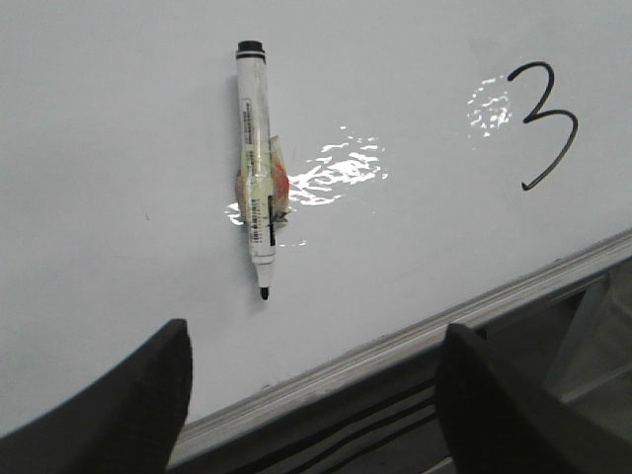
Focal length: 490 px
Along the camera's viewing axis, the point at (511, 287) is 12.8 inches out.
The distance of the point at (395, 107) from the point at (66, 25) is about 7.2 inches.
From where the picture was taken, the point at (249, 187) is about 10.1 inches away.
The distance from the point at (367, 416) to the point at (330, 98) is 11.3 inches.
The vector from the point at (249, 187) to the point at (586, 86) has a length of 9.3 inches.
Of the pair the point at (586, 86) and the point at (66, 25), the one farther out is the point at (586, 86).
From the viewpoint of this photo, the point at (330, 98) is 11.3 inches away.
